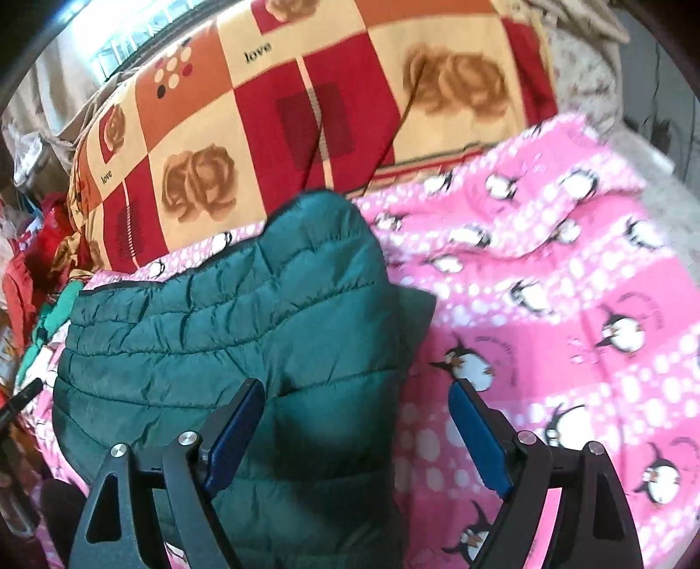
**Question:** How far from the camera would you say the spot at pixel <271, 129> is? In centimeters, please.
**Answer:** It's about 37.2 cm away.

**Question:** How far from the camera would you say the spot at pixel <253, 263> is? In centimeters, please.
**Answer:** It's about 20.7 cm away.

**Question:** How far from the camera would you say the spot at pixel <289, 446> is? In centimeters, please.
**Answer:** It's about 11.5 cm away.

**Question:** How far from the camera would you say the spot at pixel <175, 218> is? In centimeters, please.
**Answer:** It's about 45.5 cm away.

**Question:** How far from the camera would you say the spot at pixel <298, 318> is? In centimeters, please.
**Answer:** It's about 15.2 cm away.

